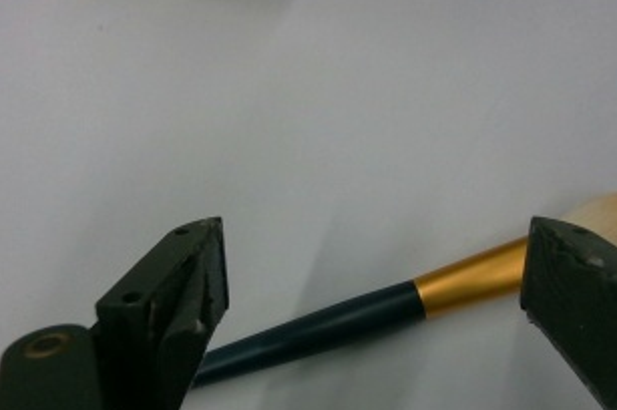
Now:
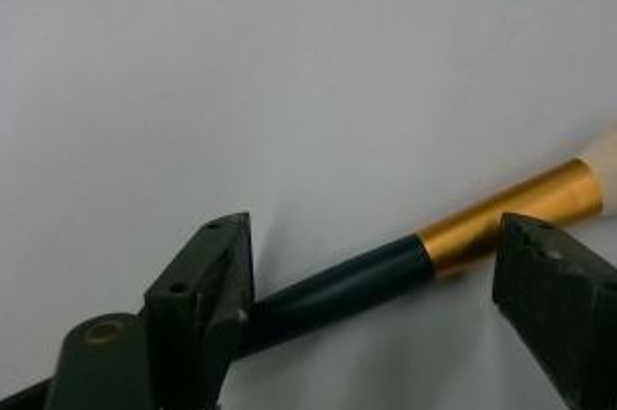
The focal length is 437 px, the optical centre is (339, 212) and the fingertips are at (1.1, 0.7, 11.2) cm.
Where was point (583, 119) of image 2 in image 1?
[561, 191]
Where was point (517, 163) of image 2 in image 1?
[502, 227]
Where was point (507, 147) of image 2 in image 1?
[494, 213]
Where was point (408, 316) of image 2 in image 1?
[401, 347]
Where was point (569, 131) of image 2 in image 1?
[548, 202]
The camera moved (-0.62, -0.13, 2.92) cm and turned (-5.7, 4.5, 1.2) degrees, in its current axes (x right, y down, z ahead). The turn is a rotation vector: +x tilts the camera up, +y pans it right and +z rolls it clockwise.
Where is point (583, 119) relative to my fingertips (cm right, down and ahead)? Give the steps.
In image 1: (561, 191)
Lens distortion: small
With the camera's turn undone = (561, 191) rotated by (5.7, -4.5, -1.2) degrees = (520, 144)
Disparity in x = 520 - 583 = -63 px
Pixels from centre = 520 - 339 = 181 px
Depth = (focal length × move right - pixels from centre × move ahead) / disparity = (437 × (-0.62) - 181 × 2.92) / (-63) = (-270.94 - 528.52) / (-63) = -799.46 / (-63) = 12.7 cm
Right of the camera = (x - centre x) × depth / focal length = (583 - 339) × 12.7 / 437 = 7.1 cm
Down from the camera = (y - centre y) × depth / focal length = (119 - 212) × 12.7 / 437 = -2.7 cm
From the fingertips = (right, down, depth) - fingertips = (7.1, -2.7, 12.7) - (1.1, 0.7, 11.2) = (6.0, -3.4, 1.5) cm
Between the fingers? no
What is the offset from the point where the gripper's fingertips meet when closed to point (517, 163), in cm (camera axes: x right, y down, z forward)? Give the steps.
In image 1: (502, 227)
Lens distortion: small
With the camera's turn undone = (502, 227) rotated by (5.7, -4.5, -1.2) degrees = (464, 181)
Disparity in x = 464 - 517 = -53 px
Pixels from centre = 464 - 339 = 125 px
Depth = (focal length × move right - pixels from centre × move ahead) / disparity = (437 × (-0.62) - 125 × 2.92) / (-53) = (-270.94 - 365) / (-53) = -635.94 / (-53) = 12.0 cm
Right of the camera = (x - centre x) × depth / focal length = (517 - 339) × 12.0 / 437 = 4.9 cm
Down from the camera = (y - centre y) × depth / focal length = (163 - 212) × 12.0 / 437 = -1.3 cm
From the fingertips = (right, down, depth) - fingertips = (4.9, -1.3, 12.0) - (1.1, 0.7, 11.2) = (3.8, -2.0, 0.8) cm
Between the fingers? maybe
